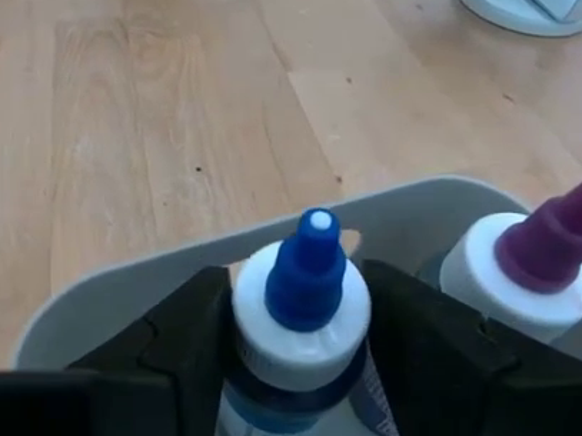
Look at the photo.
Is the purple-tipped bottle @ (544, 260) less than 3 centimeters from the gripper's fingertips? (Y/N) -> N
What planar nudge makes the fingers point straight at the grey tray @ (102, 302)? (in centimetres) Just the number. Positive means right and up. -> [-4.7, -0.7]
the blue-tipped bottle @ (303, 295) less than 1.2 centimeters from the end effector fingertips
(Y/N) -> N
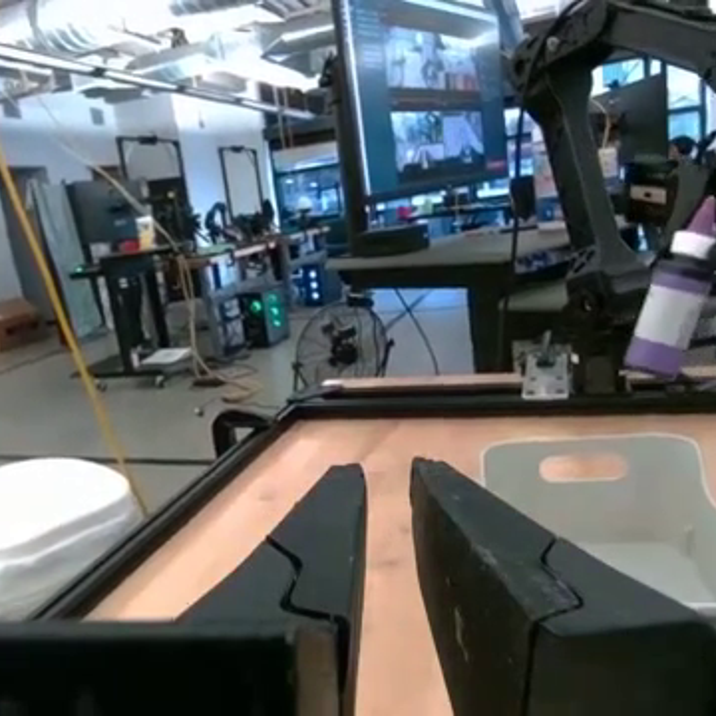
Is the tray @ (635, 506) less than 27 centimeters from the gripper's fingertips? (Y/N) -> N
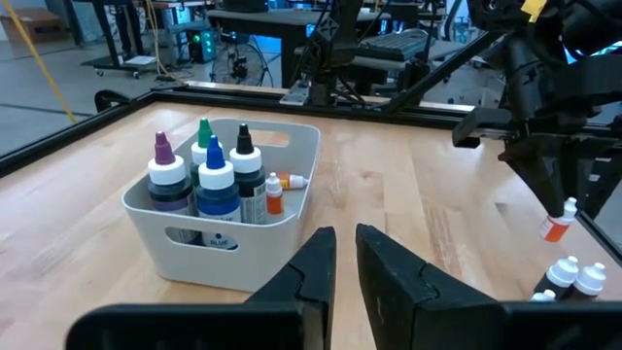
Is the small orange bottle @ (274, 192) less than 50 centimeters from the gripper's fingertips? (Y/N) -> Y
